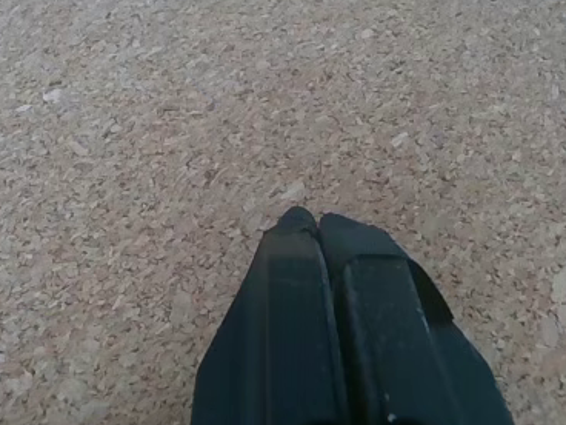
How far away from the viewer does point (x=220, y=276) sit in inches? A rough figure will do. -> 4
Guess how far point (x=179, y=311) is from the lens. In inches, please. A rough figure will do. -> 4
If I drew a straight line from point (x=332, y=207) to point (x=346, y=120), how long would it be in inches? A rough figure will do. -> 1
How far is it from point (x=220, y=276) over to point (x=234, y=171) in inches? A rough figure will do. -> 1
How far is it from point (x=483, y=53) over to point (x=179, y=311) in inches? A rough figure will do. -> 4
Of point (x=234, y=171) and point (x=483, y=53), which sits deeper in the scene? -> point (x=483, y=53)
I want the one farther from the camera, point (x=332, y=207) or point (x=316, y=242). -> point (x=332, y=207)
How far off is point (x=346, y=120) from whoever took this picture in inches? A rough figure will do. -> 5
